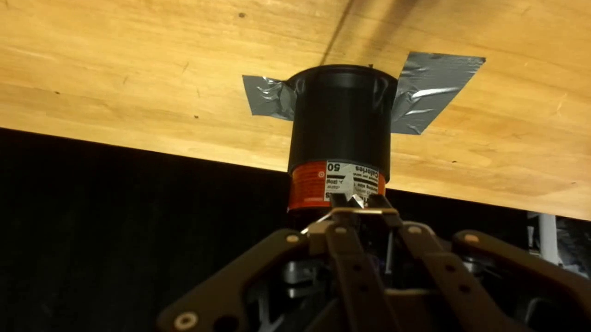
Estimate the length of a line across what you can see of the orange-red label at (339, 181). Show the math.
Actual size ≈ 7.0 cm
Endpoints: (291, 186), (384, 178)
Size in pixels = √((384 − 291)² + (186 − 178)²) = 93 px
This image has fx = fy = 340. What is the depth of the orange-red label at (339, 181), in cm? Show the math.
Depth = focal length × actual size ÷ size in pixels = 340 × 7.0 ÷ 93 = 25.6 cm
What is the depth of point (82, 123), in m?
0.407
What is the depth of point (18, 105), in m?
0.379
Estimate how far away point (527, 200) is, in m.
0.517
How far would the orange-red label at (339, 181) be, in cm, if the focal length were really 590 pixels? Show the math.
Depth = focal length × actual size ÷ size in pixels = 590 × 7.0 ÷ 93 = 44.4 cm
